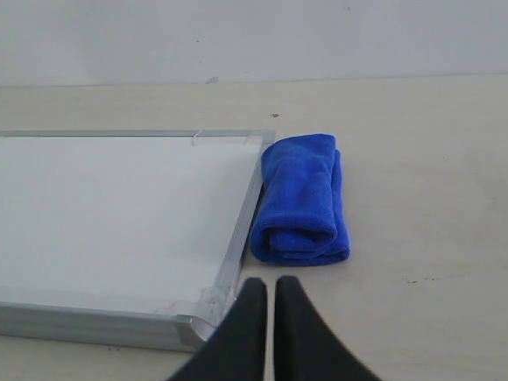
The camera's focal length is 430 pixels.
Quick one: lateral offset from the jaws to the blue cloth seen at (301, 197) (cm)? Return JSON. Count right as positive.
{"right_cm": 2.6}
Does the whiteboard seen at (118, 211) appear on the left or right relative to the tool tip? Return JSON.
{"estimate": "left"}
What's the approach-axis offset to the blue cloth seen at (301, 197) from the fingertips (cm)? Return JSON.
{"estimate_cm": 23.1}
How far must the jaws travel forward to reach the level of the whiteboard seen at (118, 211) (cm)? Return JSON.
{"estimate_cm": 29.0}
